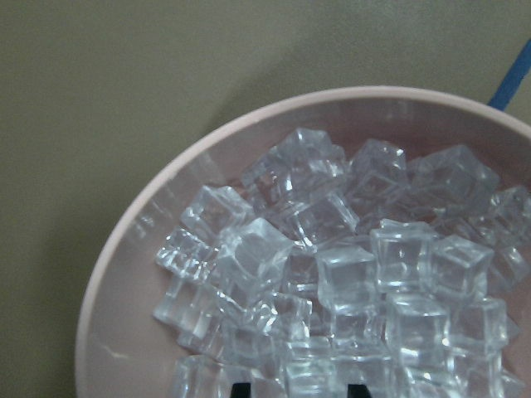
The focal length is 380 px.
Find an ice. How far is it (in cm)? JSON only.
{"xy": [347, 269], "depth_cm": 16.3}
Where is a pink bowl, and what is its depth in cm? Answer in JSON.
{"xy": [126, 351], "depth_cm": 16.2}
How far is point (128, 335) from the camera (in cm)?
16.2
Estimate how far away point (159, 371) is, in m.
0.182
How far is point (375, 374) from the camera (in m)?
0.167
